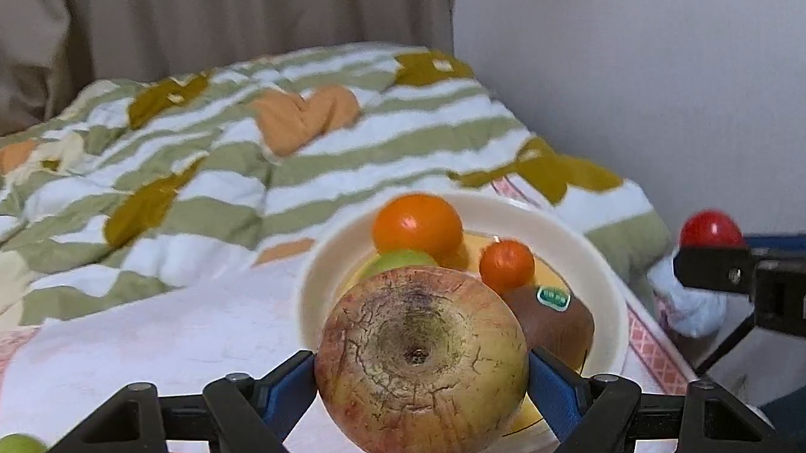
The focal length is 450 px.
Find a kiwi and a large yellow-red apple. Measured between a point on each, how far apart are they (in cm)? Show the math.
Kiwi: at (555, 320), depth ≈ 23.4 cm
Large yellow-red apple: at (421, 358), depth ≈ 12.7 cm
Offset across the image ≈ 7.2 cm
Depth offset = 23.4 − 12.7 = 10.7 cm
Straight-line distance = √(offset across the image² + depth offset²) = √(7.2² + 10.7²) = 12.9 cm
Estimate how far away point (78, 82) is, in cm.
94.8
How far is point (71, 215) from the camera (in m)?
0.610
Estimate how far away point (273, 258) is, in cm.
54.3
